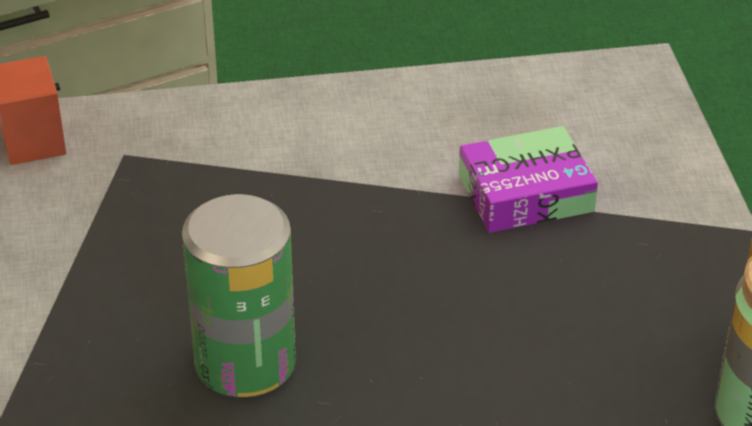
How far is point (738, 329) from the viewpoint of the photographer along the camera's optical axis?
1.036 metres

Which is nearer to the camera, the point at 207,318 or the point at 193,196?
the point at 207,318

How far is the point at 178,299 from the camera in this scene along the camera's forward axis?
118.3cm

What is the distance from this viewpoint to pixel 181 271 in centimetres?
120.4

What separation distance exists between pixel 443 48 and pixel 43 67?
4.808 feet

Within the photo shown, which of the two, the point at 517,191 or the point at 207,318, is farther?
the point at 517,191

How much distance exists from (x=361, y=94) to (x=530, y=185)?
0.192m

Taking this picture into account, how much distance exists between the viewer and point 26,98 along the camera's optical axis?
49.54 inches

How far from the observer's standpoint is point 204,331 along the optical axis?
1081 mm

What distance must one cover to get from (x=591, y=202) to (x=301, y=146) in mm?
225

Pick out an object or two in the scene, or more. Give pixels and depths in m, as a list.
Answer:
- can (240, 295): 1.049 m
- box (527, 178): 1.235 m

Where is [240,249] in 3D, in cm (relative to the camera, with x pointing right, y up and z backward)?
(-8.1, -2.2, -103.9)

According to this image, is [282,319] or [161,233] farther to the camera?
[161,233]

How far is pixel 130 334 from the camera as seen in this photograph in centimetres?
115.8

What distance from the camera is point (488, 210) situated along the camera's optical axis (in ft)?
4.019

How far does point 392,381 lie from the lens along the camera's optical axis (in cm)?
112.5

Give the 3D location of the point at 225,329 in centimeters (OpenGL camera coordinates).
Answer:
(-9.3, -7.2, -107.0)

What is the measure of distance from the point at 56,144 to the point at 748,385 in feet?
1.796
